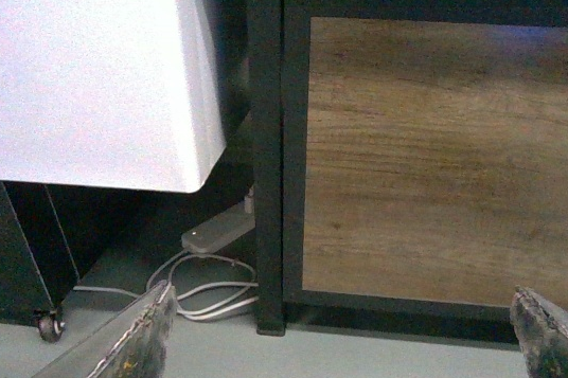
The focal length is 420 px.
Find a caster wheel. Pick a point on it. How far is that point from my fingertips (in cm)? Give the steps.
Where the fingertips would meet: at (342, 298), depth ≈ 10.2 cm
Caster wheel: at (50, 327), depth ≈ 73.4 cm
Ahead = object depth - fingertip depth = 73.4 - 10.2 = 63.2 cm
Right of the fingertips ≈ -45.7 cm
Down from the fingertips ≈ 18.6 cm
Straight-line distance = √(ahead² + right² + down²) = √(63.2² + (-45.7)² + 18.6²) = 80.2 cm
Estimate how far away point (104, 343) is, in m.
0.07
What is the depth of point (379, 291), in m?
0.65
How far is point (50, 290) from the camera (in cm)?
70.8
